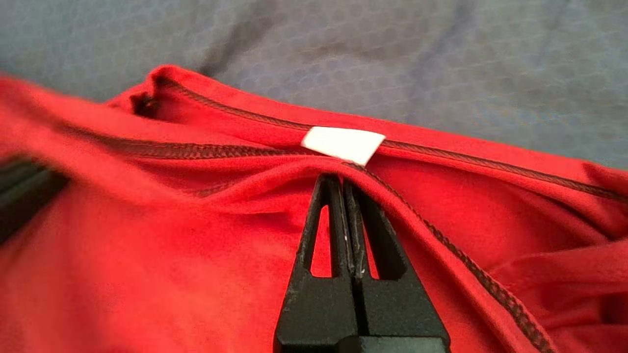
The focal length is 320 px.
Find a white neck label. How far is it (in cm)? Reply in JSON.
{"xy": [344, 143], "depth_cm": 11.8}
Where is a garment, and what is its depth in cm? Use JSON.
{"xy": [146, 236], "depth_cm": 13.4}
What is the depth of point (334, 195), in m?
0.107
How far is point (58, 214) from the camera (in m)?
0.145
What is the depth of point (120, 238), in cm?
13.6
